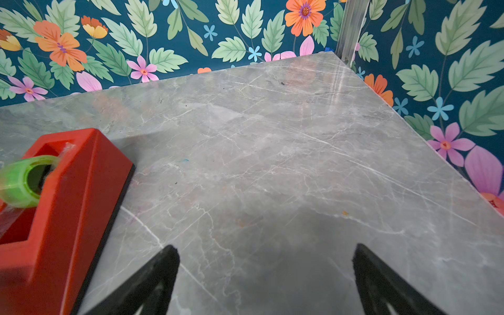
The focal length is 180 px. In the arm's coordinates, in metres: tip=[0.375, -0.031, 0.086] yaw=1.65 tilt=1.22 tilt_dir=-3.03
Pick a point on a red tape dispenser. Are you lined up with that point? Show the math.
Red tape dispenser: at (62, 208)
Spot straight below the gripper: (268, 282)
Gap right in the image: about -0.162 m
Gap up in the image: about 0.037 m
Image right, in the arm's axes = (cos(yaw), sin(yaw)) = (cos(1.65), sin(1.65)) = (-0.079, 0.997)
Image up, in the arm's axes = (-sin(yaw), cos(yaw)) = (-0.997, -0.079)
Move = gap right * image right + gap up * image up = -0.162 * (-0.079, 0.997) + 0.037 * (-0.997, -0.079) = (-0.024, -0.164) m
New position = tip + move = (0.375, -0.031) + (-0.024, -0.164) = (0.351, -0.195) m
Length of the move = sqrt((-0.024)^2 + (-0.164)^2) = 0.166 m
Lined up (within 0.02 m)? 0.166 >= 0.02, so no
